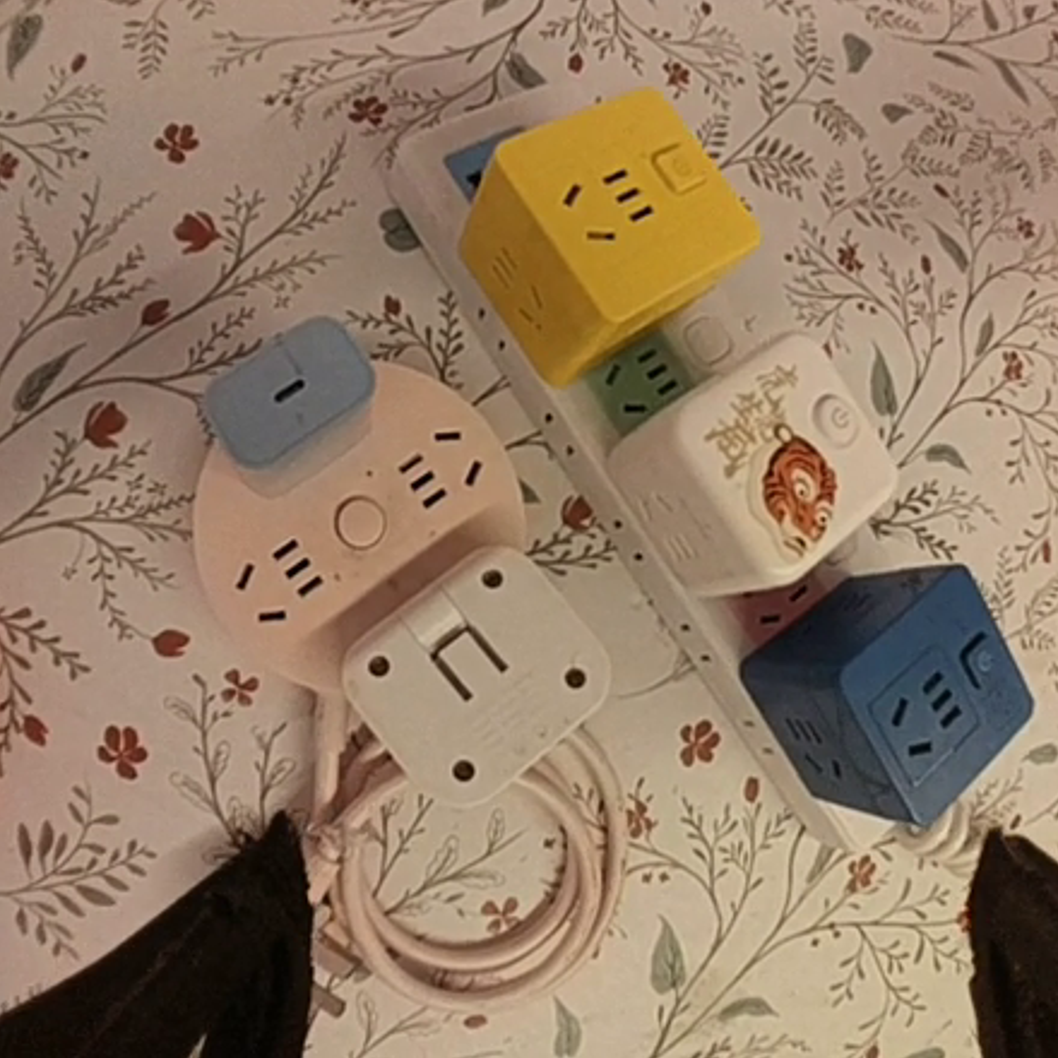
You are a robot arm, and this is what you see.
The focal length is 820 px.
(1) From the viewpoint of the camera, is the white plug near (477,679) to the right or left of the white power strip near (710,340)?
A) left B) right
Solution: A
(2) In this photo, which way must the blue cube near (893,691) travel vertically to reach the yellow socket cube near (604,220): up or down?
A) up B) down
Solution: A
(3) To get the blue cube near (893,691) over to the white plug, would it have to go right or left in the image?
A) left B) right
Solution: A
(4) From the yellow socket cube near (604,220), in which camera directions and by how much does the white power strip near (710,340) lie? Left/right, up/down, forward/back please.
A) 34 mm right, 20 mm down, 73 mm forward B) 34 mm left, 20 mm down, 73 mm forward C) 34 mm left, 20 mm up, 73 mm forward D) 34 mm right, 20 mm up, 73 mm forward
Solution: A
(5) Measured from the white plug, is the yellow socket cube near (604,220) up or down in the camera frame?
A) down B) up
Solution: B
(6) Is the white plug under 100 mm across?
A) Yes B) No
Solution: A
